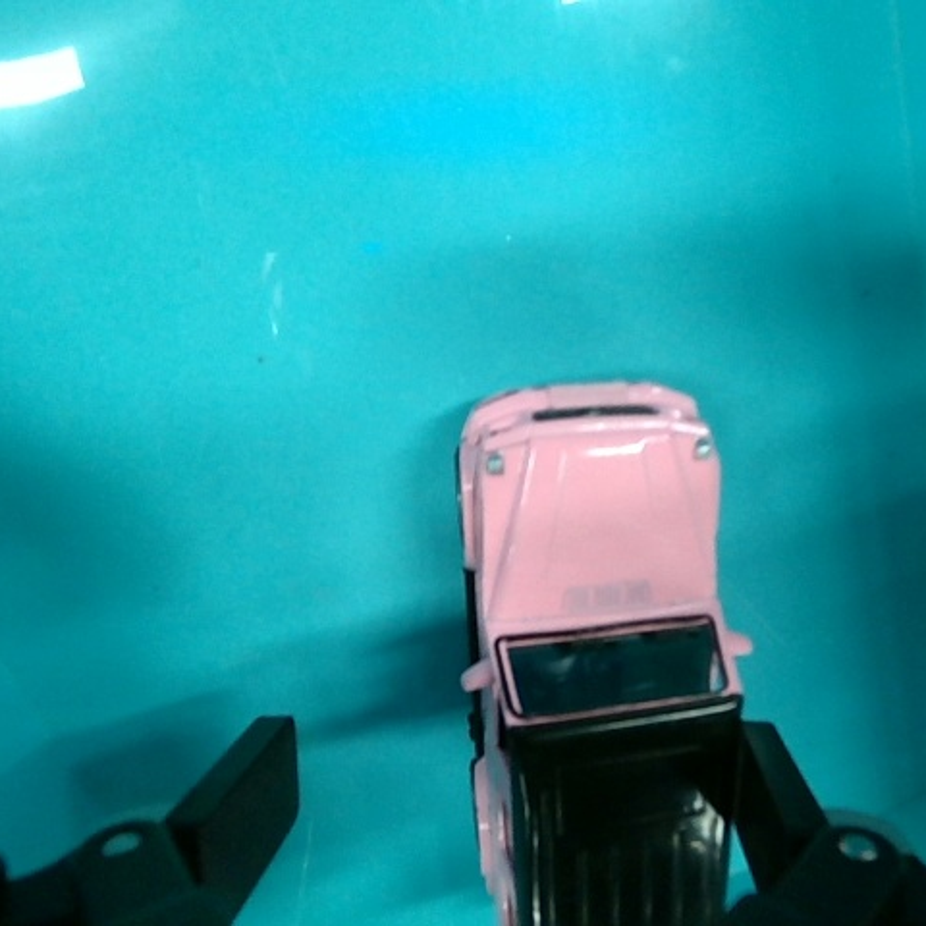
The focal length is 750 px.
sideways and vertical correction to aim the gripper at the pink jeep toy at pixel <602, 674>? (Unit: mm)
right 16 mm; up 24 mm
How far are the pincers' tips from the turquoise bin at pixel <265, 232>? (Unit: mm)
120 mm
What's the distance to the pink jeep toy at pixel <602, 674> from the camera position? (Unit: mm)
138 mm
